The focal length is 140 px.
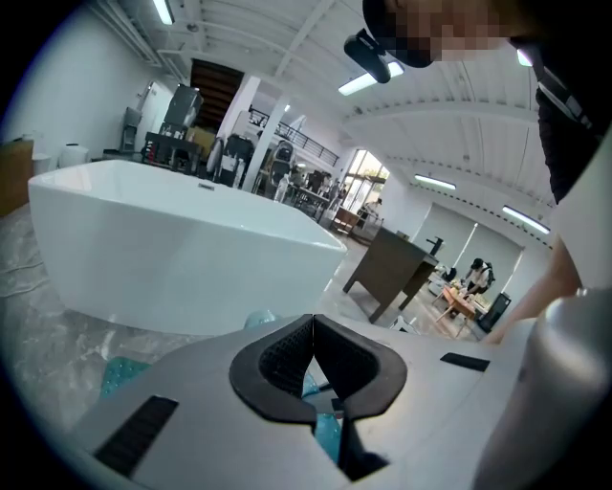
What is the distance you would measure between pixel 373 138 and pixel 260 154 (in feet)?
9.705

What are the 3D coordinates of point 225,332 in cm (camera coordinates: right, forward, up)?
(-39.1, 55.8, -41.8)

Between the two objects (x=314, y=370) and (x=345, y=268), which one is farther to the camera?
(x=345, y=268)

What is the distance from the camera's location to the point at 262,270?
494 mm

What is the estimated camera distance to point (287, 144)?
223.9 cm

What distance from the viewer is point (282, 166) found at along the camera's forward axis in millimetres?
2237

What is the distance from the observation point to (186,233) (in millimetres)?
325

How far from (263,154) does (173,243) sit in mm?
2949

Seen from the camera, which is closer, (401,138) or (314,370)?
(314,370)

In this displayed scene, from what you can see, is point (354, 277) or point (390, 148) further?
point (390, 148)

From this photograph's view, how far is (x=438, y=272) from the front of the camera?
144.78 inches

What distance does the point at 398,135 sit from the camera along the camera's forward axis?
2539 millimetres

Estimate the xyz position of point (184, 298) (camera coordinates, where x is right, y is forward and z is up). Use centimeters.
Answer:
(-43.7, 39.7, -19.3)

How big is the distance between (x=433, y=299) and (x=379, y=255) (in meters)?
2.752

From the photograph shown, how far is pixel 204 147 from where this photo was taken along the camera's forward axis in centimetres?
213.5

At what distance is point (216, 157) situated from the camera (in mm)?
2479

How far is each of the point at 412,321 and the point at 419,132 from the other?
3354 mm

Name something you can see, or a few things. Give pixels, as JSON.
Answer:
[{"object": "mat", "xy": [119, 370]}]
